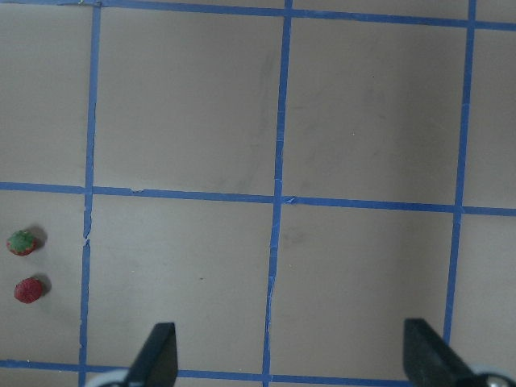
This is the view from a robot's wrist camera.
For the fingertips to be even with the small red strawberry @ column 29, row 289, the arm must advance 29.8 centimeters.
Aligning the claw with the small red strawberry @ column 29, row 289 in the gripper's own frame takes 30.5 centimeters to the left and 9.4 centimeters down.
